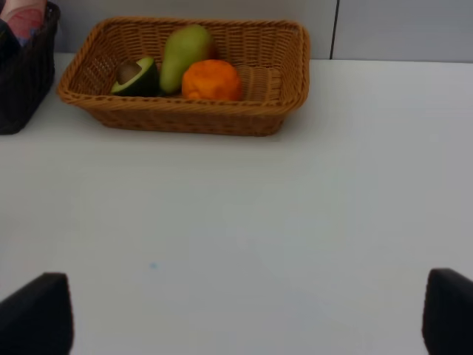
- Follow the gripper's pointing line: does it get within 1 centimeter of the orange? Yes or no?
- No
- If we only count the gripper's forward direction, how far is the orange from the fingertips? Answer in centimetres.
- 43.9 centimeters
